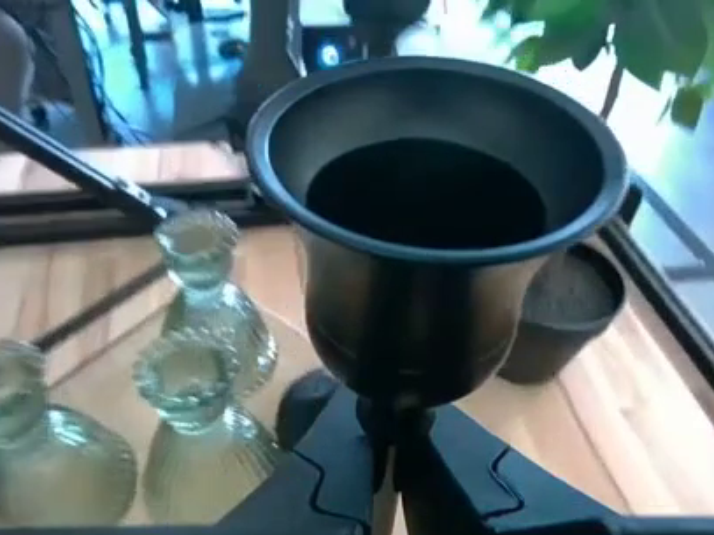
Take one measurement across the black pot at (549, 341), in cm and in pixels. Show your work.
Physical size ≈ 13.1 cm
Edge pixels: (510, 379), (606, 258)
Size in pixels = √((606 − 510)² + (379 − 258)²) = 154 px
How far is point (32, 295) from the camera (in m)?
0.564
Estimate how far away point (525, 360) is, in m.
0.478
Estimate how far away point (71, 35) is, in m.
1.452
